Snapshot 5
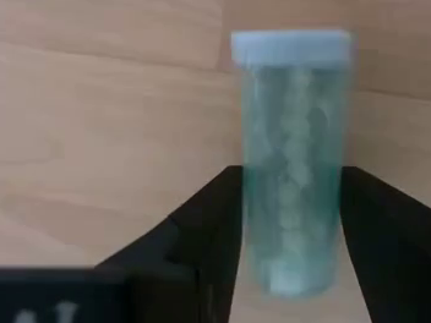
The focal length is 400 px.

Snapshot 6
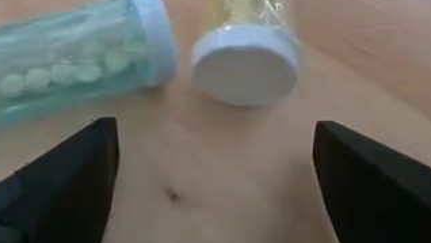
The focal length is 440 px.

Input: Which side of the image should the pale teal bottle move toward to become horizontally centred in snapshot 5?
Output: Left
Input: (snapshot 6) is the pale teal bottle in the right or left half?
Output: Left
